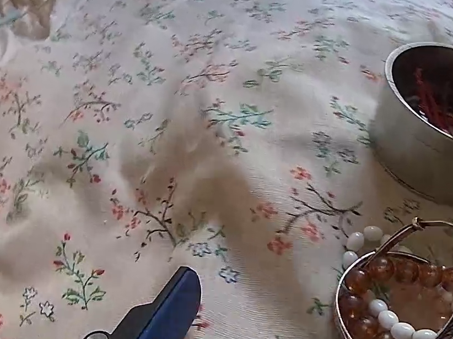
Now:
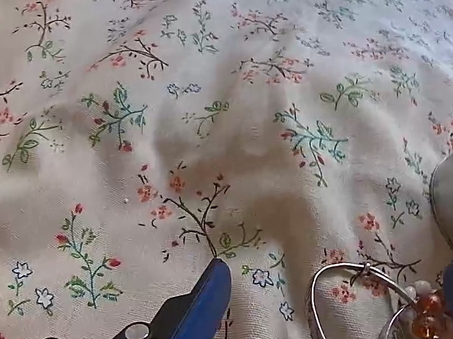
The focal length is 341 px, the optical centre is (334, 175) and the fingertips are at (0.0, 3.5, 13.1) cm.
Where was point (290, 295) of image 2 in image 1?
[233, 260]
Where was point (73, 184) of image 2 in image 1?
[60, 219]
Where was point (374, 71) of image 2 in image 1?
[298, 47]
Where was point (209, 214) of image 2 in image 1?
[167, 213]
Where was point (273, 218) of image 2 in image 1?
[211, 196]
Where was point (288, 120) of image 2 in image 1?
[211, 113]
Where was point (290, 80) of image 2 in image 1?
[216, 81]
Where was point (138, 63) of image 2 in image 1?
[92, 112]
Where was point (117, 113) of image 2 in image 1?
[83, 155]
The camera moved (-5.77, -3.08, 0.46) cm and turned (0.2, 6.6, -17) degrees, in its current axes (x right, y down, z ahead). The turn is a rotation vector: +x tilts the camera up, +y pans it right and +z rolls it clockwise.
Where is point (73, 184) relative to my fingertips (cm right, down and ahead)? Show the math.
In image 1: (60, 219)
Lens distortion: too large to triangulate
Estimated depth ≈ 13.7 cm
Right of the camera ≈ -13.4 cm
Down from the camera ≈ 0.4 cm
Offset = (right, down, depth) − fingertips = (-13.4, 0.4, 13.7) − (0.0, 3.5, 13.1) = (-13.4, -3.1, 0.6) cm
Between the fingers? no
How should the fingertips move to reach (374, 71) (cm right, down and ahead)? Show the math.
In image 1: (298, 47)
Lens distortion: small
Without the rotation = (298, 47) rotated by (-0.2, -6.6, 17) degrees = (298, 36)
Disparity in x = 298 − 374 = -76 px
Pixels from centre = 298 − 334 = -36 px
Depth = (focal length × move right − pixels from centre × move ahead) / disparity = (341 × (-5.77) − (-36) × 0.46) / (-76) = (-1967.57 − (-16.56)) / (-76) = -1951.01 / (-76) = 25.7 cm
Right of the camera ≈ 3.2 cm
Down from the camera ≈ -8.2 cm
Offset = (right, down, depth) − fingertips = (3.2, -8.2, 25.7) − (0.0, 3.5, 13.1) = (3.2, -11.7, 12.6) cm
Between the fingers? no
